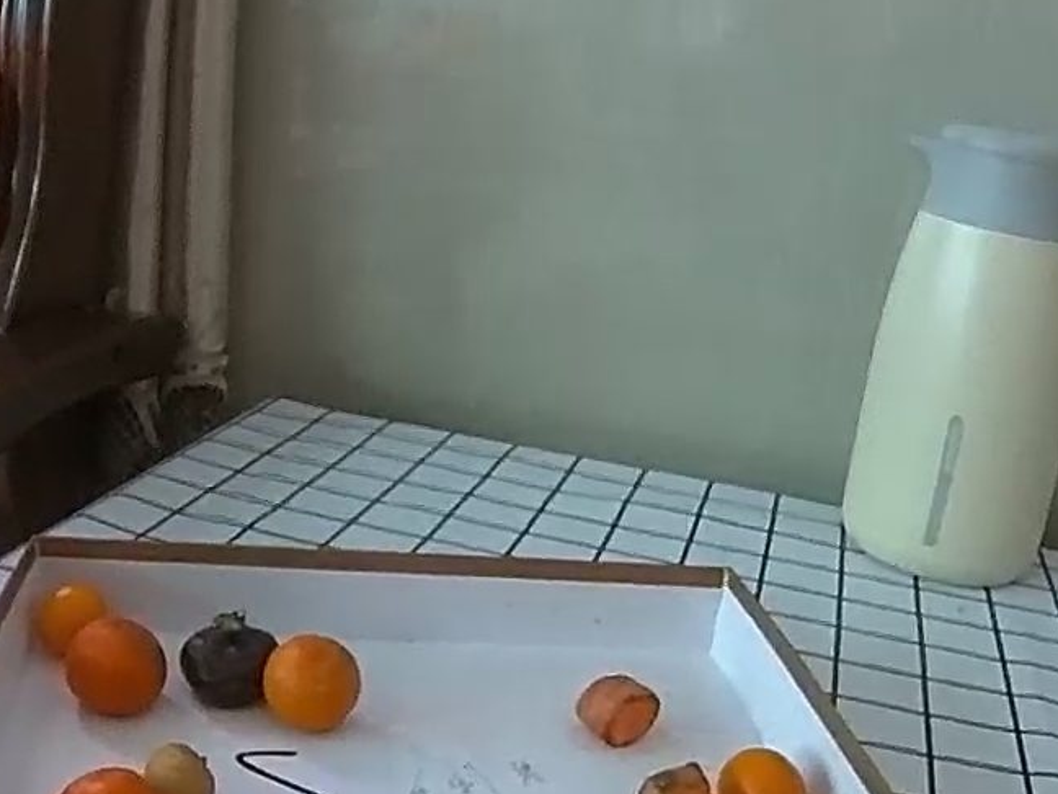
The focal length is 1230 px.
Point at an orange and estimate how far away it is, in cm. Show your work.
Location: (110, 665)
Edge pixels: (64, 666), (165, 666)
Apparent size = 165 - 64 = 101 px
Real size: about 4.2 cm
Distance from the camera = focal length * real size / apparent size = 1230 * 4.2 / 101 = 51.1 cm
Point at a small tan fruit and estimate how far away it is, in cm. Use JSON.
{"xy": [183, 783], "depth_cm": 42.1}
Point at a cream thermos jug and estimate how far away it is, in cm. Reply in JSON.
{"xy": [972, 370], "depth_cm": 66.3}
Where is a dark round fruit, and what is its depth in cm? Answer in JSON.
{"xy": [219, 657], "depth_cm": 50.0}
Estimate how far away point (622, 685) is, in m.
0.505
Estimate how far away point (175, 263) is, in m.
0.905
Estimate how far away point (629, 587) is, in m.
0.576
